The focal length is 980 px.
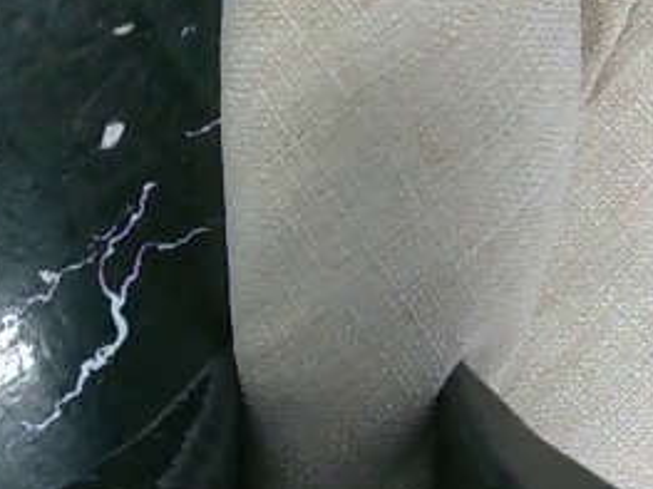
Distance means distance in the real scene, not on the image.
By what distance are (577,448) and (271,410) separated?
69 millimetres

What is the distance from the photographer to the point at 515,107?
0.12 m

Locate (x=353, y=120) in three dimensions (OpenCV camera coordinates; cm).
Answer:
(0.3, -1.4, 11.3)

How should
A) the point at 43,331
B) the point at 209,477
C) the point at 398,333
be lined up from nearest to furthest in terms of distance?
the point at 209,477 → the point at 398,333 → the point at 43,331

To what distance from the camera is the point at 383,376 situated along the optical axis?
12.4 cm

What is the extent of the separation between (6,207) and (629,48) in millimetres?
100

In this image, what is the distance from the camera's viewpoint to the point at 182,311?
15.0 cm

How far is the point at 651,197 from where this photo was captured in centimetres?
16.1

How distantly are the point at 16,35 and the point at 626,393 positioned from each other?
0.11 metres

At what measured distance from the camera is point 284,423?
12.1 centimetres

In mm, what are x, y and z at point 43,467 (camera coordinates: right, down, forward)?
(-44, 34, 150)

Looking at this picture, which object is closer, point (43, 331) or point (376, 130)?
point (376, 130)

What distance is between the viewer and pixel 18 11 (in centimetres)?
13.8

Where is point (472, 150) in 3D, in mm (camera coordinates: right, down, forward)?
(18, -12, 120)

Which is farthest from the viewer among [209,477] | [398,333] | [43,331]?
[43,331]

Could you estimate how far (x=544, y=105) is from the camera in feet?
0.42

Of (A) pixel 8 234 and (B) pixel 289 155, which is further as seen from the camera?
(A) pixel 8 234

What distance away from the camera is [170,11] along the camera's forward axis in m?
0.14

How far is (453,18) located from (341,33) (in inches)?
0.54

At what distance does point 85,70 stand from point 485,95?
0.06m

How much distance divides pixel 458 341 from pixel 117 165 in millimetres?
56

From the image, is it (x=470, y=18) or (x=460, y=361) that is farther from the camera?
(x=460, y=361)

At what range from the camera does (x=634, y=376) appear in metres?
0.17
